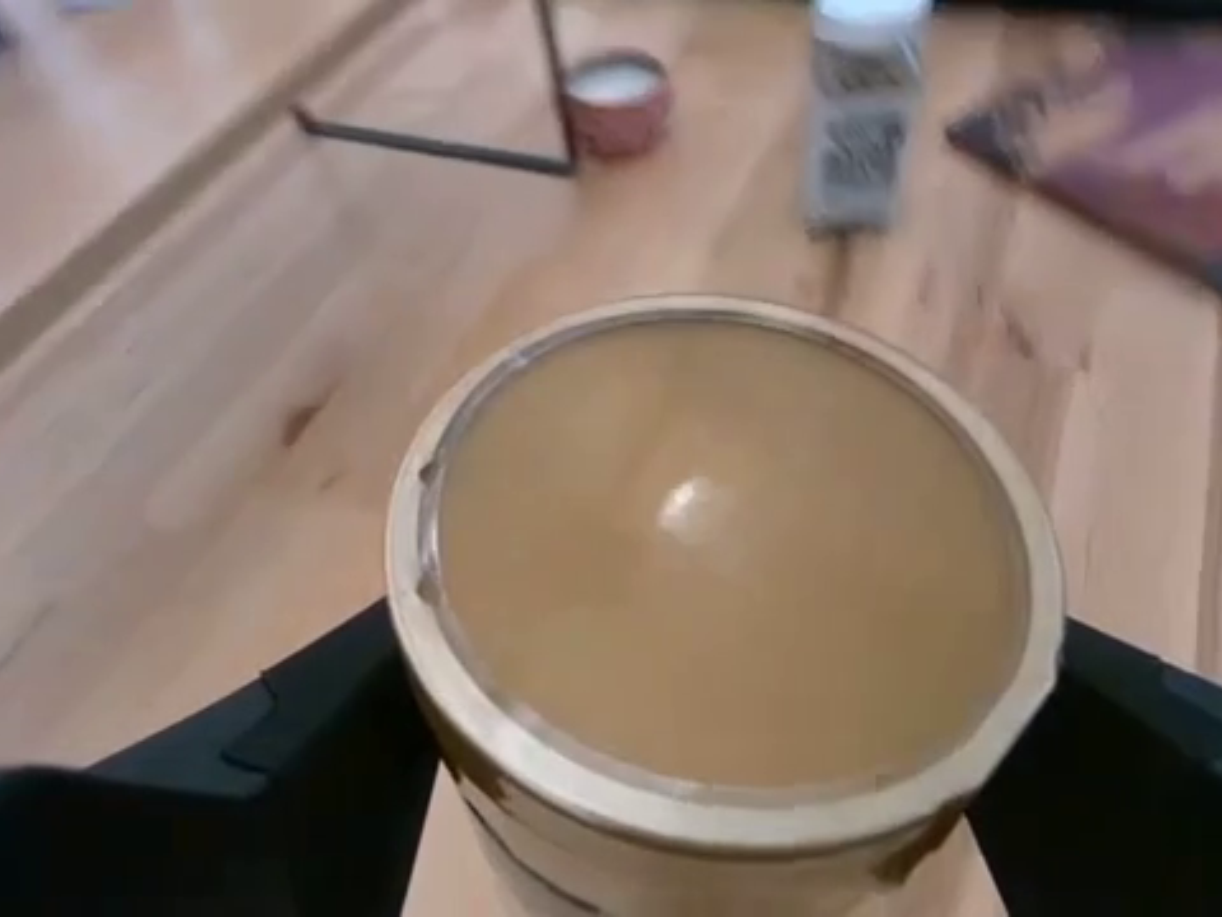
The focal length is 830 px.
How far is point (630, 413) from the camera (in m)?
0.081
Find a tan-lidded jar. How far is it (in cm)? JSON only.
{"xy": [724, 561], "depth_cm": 7.7}
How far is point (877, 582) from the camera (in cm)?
7.3
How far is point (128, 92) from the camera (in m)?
0.279
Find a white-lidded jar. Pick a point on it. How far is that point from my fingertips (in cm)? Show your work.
Where the fingertips would meet: at (674, 610), depth ≈ 11.0 cm
White-lidded jar: at (859, 149), depth ≈ 36.7 cm
Forward = object depth − fingertip depth = 36.7 − 11.0 = 25.7 cm
Right of the fingertips ≈ 10.7 cm
Down from the fingertips ≈ -16.1 cm
Total distance = √(forward² + right² + down²) = √(25.7² + 10.7² + (-16.1)²) = 32.2 cm
